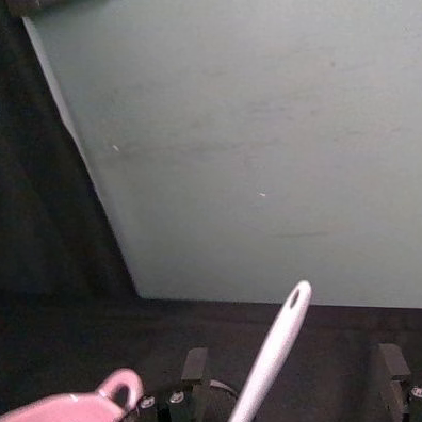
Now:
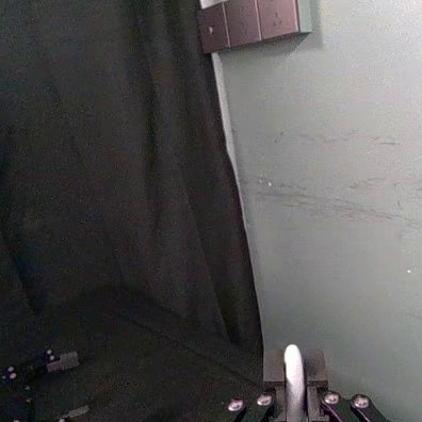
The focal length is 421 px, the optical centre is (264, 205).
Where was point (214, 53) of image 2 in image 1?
[26, 19]
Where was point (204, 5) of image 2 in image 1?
out of view
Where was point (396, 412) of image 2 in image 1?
hidden
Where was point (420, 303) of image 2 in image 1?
[279, 222]
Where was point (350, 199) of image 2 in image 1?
[195, 140]
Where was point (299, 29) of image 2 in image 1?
out of view
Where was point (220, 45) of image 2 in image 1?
[28, 7]
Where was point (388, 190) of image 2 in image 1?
[227, 120]
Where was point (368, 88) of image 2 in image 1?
[187, 24]
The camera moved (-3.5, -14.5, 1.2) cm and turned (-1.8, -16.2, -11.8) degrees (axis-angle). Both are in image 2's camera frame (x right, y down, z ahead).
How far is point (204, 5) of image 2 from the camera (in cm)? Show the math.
Match in image 1: out of view, so can't triangulate
Depth by eye: about 88.5 cm
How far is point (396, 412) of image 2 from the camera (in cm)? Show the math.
Match in image 1: hidden, so can't triangulate
Depth by eye: about 90.2 cm
